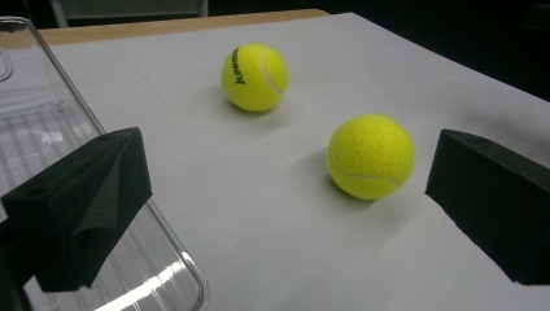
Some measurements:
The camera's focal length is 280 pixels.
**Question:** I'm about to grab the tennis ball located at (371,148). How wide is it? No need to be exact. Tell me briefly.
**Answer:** Something like 62 millimetres.

